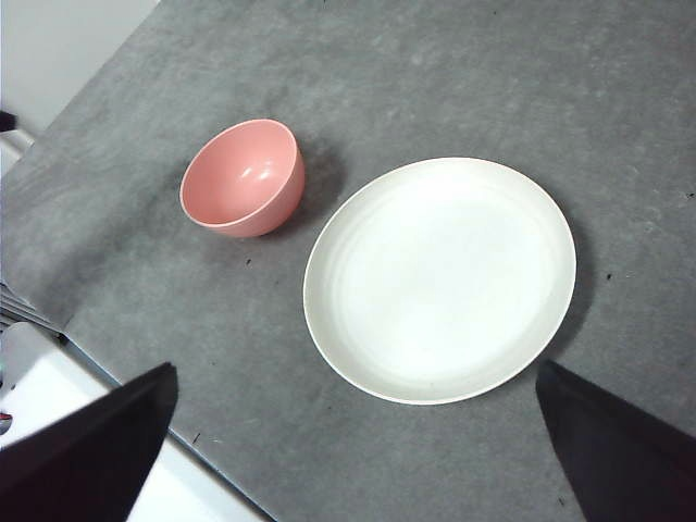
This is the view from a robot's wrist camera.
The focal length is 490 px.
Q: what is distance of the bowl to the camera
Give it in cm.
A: 50.0
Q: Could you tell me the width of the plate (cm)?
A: 19.8
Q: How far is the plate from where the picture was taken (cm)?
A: 37.7
